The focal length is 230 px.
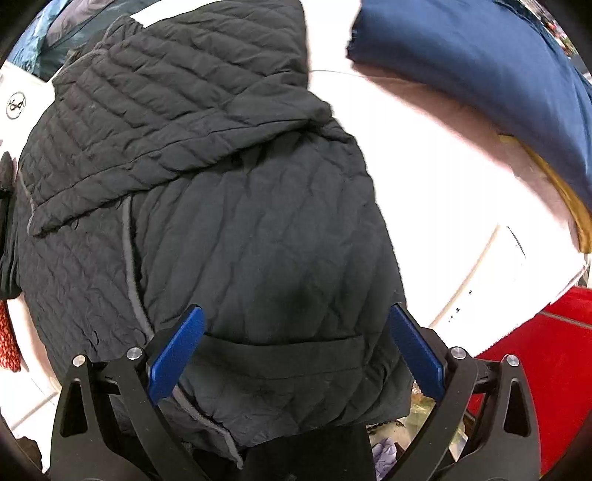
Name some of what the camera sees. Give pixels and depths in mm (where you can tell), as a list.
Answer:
- black quilted jacket (222, 185): 162 mm
- folded dark blue cloth (481, 74)

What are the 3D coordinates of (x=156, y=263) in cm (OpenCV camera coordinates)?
(-10.6, 1.7, 15.1)

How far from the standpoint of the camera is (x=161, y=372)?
62 mm

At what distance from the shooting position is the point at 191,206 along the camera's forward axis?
0.158 meters

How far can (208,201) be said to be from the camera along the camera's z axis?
15.9cm

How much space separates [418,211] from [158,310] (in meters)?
0.221

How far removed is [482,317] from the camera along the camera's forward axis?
6.40 inches

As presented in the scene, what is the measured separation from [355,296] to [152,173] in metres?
0.184

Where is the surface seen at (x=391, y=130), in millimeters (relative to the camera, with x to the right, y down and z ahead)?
(83, -96, 166)

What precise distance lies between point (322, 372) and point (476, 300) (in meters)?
0.162

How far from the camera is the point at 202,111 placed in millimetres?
161

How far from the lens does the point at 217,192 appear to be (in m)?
0.161

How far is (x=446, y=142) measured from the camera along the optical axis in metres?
0.163

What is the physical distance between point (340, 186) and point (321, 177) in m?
0.015

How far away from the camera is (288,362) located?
14.0 centimetres
